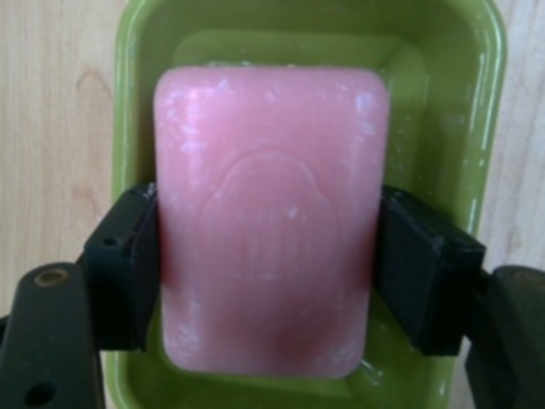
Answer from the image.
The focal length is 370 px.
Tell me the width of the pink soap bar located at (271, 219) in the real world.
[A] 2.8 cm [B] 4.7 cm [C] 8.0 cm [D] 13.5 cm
[B]
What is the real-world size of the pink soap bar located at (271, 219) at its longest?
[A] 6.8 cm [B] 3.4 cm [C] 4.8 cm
[A]
